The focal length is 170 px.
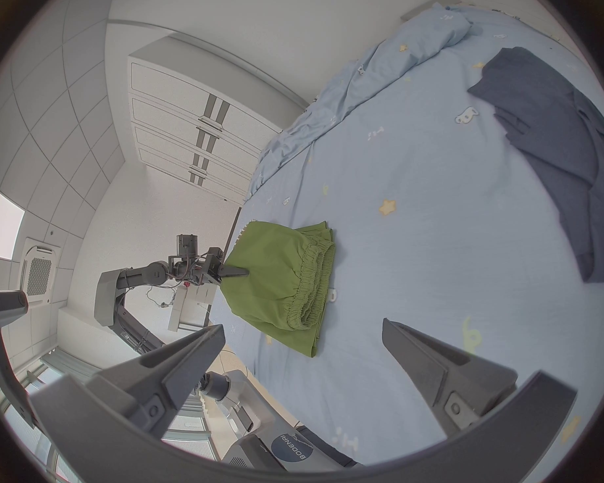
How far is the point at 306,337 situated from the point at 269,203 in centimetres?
68.0

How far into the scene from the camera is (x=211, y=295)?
2.988 metres

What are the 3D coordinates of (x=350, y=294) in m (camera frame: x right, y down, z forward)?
(0.084, 0.092, 0.286)

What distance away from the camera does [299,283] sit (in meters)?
0.340

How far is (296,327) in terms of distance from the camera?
29.4cm

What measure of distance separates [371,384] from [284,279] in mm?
251

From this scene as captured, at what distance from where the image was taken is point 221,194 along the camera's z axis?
2337 millimetres

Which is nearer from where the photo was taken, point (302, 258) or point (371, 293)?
point (371, 293)

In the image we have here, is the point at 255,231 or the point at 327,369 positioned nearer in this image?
the point at 327,369

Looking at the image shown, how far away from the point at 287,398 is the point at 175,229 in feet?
11.230

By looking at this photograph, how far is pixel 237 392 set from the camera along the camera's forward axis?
363 mm

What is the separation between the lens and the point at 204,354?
6.6 cm

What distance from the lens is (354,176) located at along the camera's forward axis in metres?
0.389

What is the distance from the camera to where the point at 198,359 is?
60 mm

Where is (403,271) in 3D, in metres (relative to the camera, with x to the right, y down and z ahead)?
(0.148, 0.044, 0.226)

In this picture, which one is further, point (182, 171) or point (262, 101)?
point (182, 171)

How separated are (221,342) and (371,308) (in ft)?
0.746

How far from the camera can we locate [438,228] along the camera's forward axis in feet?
0.662

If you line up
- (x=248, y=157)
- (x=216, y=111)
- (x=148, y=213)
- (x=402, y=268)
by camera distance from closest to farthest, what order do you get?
(x=402, y=268)
(x=216, y=111)
(x=248, y=157)
(x=148, y=213)

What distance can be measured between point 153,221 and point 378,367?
3.724 meters

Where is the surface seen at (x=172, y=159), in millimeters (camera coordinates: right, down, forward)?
(-1592, -1024, 1668)

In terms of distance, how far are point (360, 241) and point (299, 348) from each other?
23.7 cm

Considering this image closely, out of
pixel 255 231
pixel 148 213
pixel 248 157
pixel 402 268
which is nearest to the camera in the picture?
pixel 402 268
